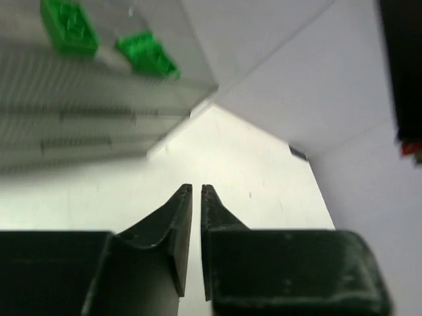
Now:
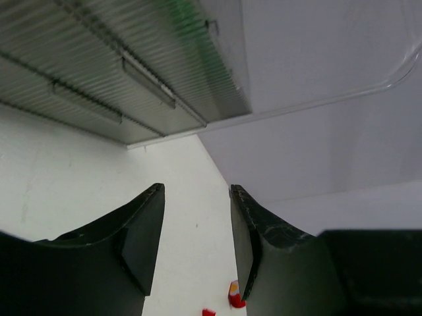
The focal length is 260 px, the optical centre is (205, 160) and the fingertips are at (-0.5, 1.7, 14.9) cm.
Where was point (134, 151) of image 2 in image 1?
[155, 153]
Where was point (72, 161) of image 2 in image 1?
[98, 185]
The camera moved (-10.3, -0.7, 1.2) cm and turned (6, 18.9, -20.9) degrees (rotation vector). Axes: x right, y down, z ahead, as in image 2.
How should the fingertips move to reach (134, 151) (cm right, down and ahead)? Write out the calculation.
Same point in image 1: (155, 153)
Lens distortion: small
Without the rotation = (155, 153) rotated by (-6, -18.9, 20.9) degrees = (60, 144)
Disparity in x = 60 − 134 = -74 px
Pixels from centre = 60 − 205 = -145 px
Depth = (focal length × move right − pixels from centre × move ahead) ÷ disparity = (260 × (-10.3) − (-145) × 1.2) ÷ (-74) = (-2678 − (-174)) ÷ (-74) = -2504 ÷ (-74) = 33.8 cm
Right of the camera = (x − centre x) × depth ÷ focal length = (134 − 205) × 33.8 ÷ 260 = -9.2 cm
Down from the camera = (y − centre y) × depth ÷ focal length = (151 − 160) × 33.8 ÷ 260 = -1.2 cm
Offset = (right, down, depth) − fingertips = (-9.2, -1.2, 33.8) − (-0.5, 1.7, 14.9) = (-8.7, -2.9, 18.9) cm
Is that point where the fingertips would close? no
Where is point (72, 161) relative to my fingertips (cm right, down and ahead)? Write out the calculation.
Same point in image 1: (98, 185)
Lens distortion: small
Without the rotation = (98, 185) rotated by (-6, -18.9, 20.9) degrees = (-31, 154)
Disparity in x = -31 − 72 = -103 px
Pixels from centre = -31 − 205 = -236 px
Depth = (focal length × move right − pixels from centre × move ahead) ÷ disparity = (260 × (-10.3) − (-236) × 1.2) ÷ (-103) = (-2678 − (-283.2)) ÷ (-103) = -2394.8 ÷ (-103) = 23.3 cm
Right of the camera ≈ -12.1 cm
Down from the camera ≈ 0.1 cm
Offset = (right, down, depth) − fingertips = (-12.1, 0.1, 23.3) − (-0.5, 1.7, 14.9) = (-11.6, -1.6, 8.4) cm
Is that point where the fingertips would close? no
